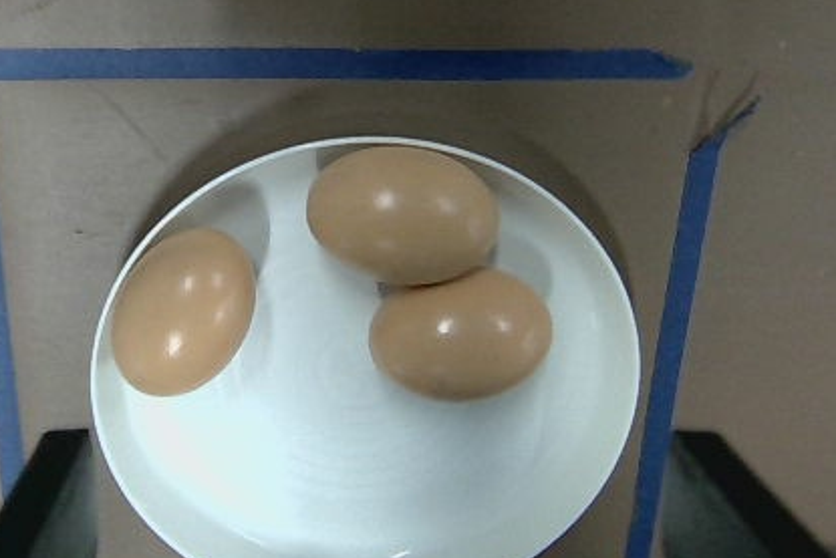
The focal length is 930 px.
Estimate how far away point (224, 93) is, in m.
0.300
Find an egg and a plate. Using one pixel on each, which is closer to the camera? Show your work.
Egg: at (184, 303), depth ≈ 28.5 cm
Plate: at (327, 488), depth ≈ 34.9 cm
Depths: 28.5 < 34.9
Answer: egg
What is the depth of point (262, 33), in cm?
29.3
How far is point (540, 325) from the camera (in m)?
0.292
